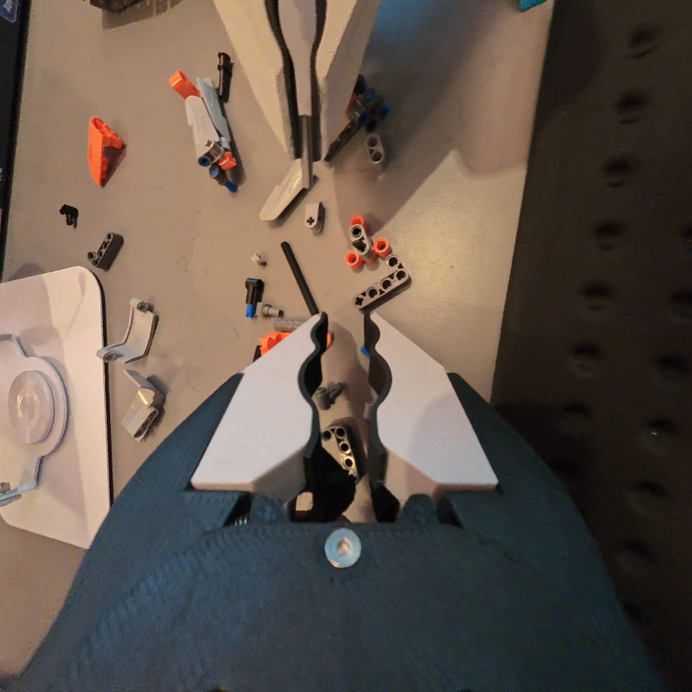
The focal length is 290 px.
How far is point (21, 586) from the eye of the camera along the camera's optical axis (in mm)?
272

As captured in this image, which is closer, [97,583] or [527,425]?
[97,583]

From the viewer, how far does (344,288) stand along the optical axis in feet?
0.52

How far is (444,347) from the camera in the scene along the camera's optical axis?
14.1cm

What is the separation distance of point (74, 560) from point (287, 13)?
1.402 feet

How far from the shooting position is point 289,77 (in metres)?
0.09

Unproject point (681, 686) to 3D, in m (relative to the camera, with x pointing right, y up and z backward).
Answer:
(0.111, -0.113, -0.096)

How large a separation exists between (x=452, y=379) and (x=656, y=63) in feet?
0.42

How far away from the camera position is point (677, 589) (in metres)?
0.10

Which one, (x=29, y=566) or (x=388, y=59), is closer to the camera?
(x=388, y=59)

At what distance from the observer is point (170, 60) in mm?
201

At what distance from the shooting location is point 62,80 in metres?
0.24

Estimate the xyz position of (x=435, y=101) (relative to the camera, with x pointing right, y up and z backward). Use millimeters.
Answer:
(44, 119, -142)

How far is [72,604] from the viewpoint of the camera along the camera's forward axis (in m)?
0.05

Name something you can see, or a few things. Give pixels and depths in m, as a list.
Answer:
- grey L-shaped beam (382, 286): 0.146 m
- grey table (449, 243): 0.140 m
- white-and-grey sub-assembly (209, 119): 0.167 m
- orange wedge (99, 148): 0.208 m
- black studded mat (599, 262): 0.104 m
- black axle (299, 279): 0.164 m

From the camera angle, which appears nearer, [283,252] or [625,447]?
[625,447]

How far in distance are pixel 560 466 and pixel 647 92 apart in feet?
0.44

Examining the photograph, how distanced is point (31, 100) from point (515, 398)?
1.461ft
